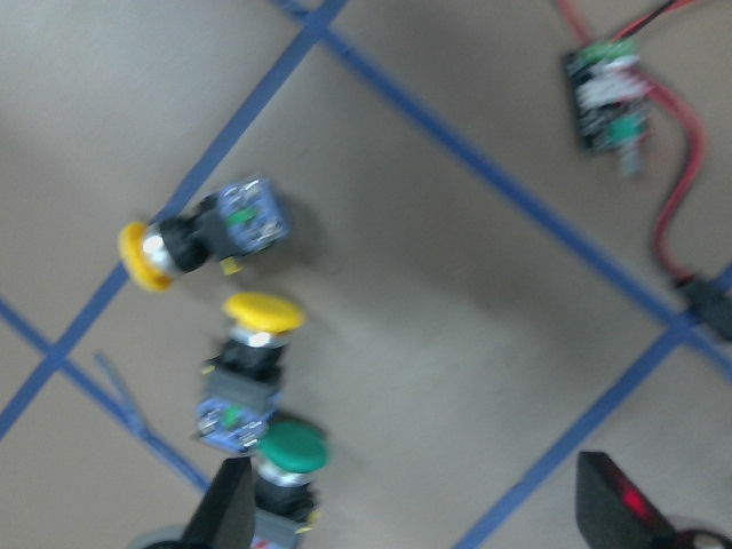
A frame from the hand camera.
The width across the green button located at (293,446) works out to 1.4 inches.
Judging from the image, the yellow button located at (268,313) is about 1.7 inches long.
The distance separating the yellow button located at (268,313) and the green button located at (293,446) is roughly 2.9 inches.
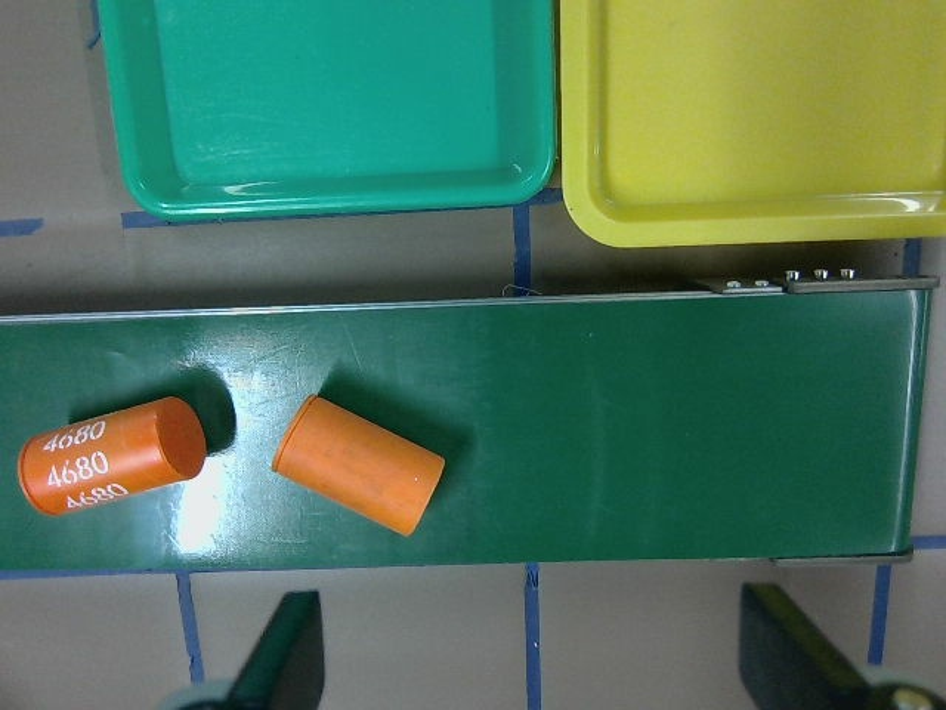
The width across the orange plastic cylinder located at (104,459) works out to 1.7 inches.
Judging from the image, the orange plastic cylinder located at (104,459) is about 3.9 inches long.
